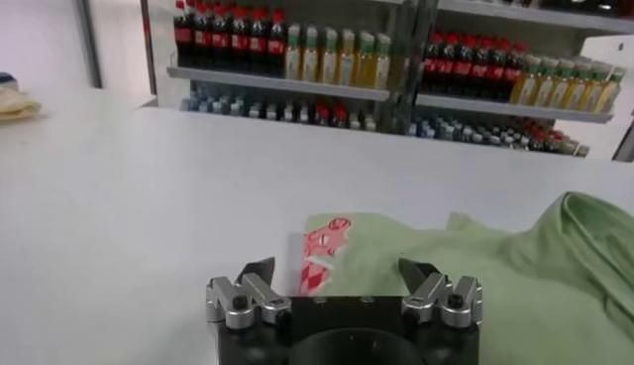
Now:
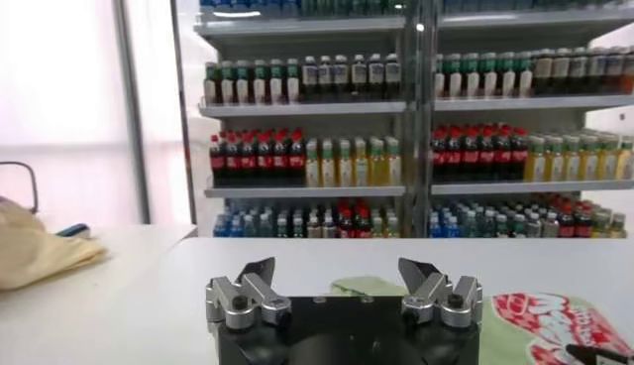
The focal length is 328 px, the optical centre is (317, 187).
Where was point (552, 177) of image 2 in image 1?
[536, 101]
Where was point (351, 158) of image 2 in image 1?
[336, 51]
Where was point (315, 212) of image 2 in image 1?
[290, 109]
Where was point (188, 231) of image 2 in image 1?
[147, 100]
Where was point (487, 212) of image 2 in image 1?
[465, 130]
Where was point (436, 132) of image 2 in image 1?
[432, 35]
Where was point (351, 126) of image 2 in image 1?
[340, 15]
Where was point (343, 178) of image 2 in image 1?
[325, 73]
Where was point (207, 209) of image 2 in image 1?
[170, 91]
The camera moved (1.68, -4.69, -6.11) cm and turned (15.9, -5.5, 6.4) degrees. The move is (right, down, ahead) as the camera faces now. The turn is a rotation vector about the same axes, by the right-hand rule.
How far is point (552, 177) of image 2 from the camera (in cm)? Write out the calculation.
Match in image 1: (536, 101)
Lens distortion: small
With the camera's turn undone = (536, 101) rotated by (-15.9, 5.5, -6.4) degrees = (567, 165)
Disparity in x = 567 − 552 = 15 px
Pixels from centre = 567 − 317 = 250 px
Depth = (focal length × move right − pixels from centre × move ahead) / disparity = (328 × 1.68 − 250 × (-6.11)) / 15 = (551.04 − (-1527.5)) / 15 = 2078.54 / 15 = 138.6 cm
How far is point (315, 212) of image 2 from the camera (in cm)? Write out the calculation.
Match in image 1: (290, 109)
Lens distortion: small
With the camera's turn undone = (290, 109) rotated by (-15.9, 5.5, -6.4) degrees = (319, 203)
Disparity in y = 203 − 212 = -9 px, too small to triangulate
Depth by eye ≈ 156.2 cm
